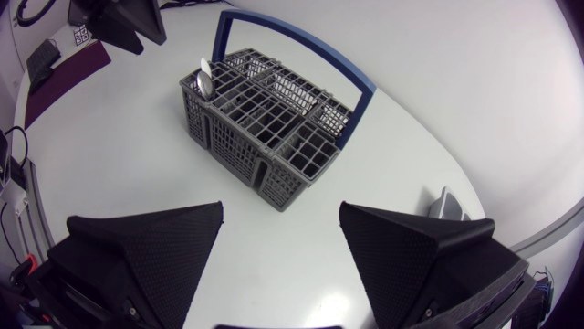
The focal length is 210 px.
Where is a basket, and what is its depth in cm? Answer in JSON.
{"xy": [270, 127], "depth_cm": 24.4}
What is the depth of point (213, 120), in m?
0.257
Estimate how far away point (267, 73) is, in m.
0.297
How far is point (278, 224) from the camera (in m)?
0.298
